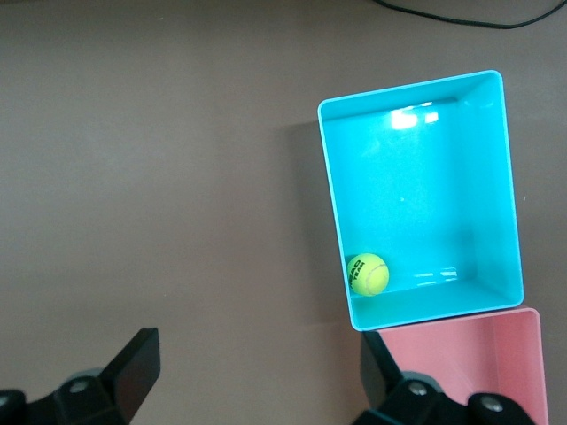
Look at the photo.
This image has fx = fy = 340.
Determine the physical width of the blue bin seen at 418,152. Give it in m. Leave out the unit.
0.250
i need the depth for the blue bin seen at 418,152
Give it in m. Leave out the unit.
0.547
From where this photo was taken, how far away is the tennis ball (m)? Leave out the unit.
0.514
